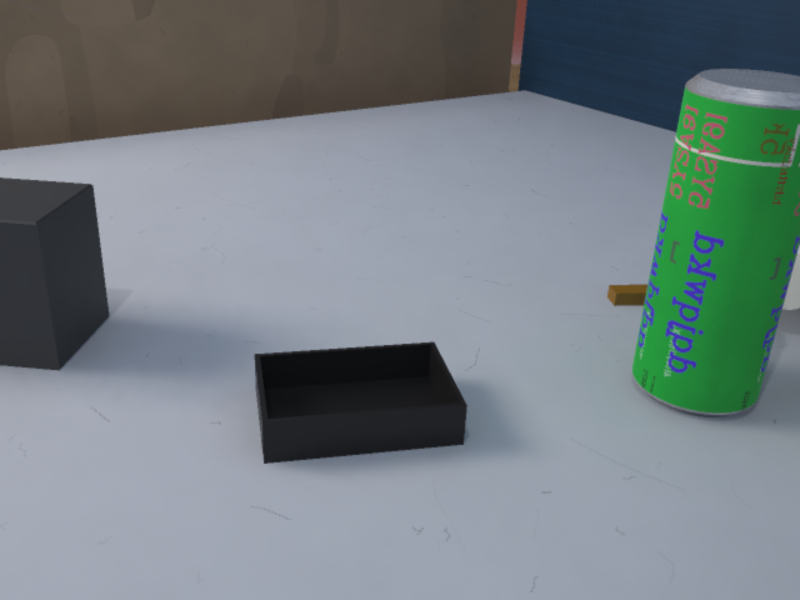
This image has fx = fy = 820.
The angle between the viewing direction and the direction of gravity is 64 degrees.
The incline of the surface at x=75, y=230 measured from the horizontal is 90 degrees.
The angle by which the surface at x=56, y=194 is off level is 0 degrees.
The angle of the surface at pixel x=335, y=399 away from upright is 90 degrees.
